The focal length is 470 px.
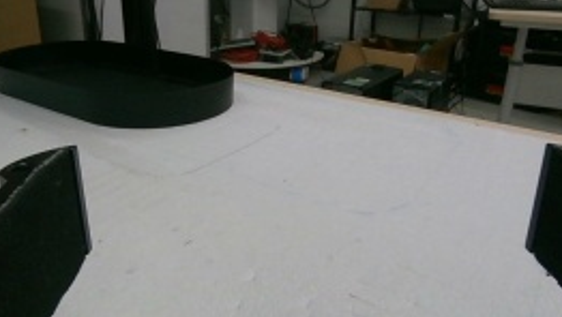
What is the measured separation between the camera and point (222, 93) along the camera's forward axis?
1.349ft

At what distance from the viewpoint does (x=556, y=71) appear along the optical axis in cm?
166.5

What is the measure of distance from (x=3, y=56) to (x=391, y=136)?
17.27 inches

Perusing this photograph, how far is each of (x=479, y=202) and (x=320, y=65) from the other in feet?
8.382

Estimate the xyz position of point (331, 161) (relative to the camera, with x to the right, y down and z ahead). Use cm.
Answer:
(3.5, 0.2, 33.0)

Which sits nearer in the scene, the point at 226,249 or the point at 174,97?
the point at 226,249

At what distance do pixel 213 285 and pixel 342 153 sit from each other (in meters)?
0.172

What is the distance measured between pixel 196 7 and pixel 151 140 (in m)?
1.600

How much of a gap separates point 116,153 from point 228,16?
261.7cm

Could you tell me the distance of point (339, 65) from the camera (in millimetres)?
2503

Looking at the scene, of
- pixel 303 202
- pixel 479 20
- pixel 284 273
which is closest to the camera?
pixel 284 273

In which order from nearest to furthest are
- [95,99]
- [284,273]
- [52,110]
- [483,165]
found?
1. [284,273]
2. [483,165]
3. [95,99]
4. [52,110]

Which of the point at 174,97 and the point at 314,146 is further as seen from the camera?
the point at 174,97

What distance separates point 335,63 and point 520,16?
4.824 ft

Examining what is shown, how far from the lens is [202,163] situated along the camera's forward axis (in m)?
0.321

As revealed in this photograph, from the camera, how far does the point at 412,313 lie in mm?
193

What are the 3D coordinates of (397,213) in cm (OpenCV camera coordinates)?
(6.6, 3.1, 26.8)

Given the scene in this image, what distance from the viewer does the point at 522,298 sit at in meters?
0.203

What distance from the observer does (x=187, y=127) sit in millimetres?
386

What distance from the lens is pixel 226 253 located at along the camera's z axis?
0.226m

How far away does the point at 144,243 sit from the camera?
0.231 metres

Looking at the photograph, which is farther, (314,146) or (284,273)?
(314,146)

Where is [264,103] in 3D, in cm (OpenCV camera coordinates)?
(-1.6, -5.4, 45.7)
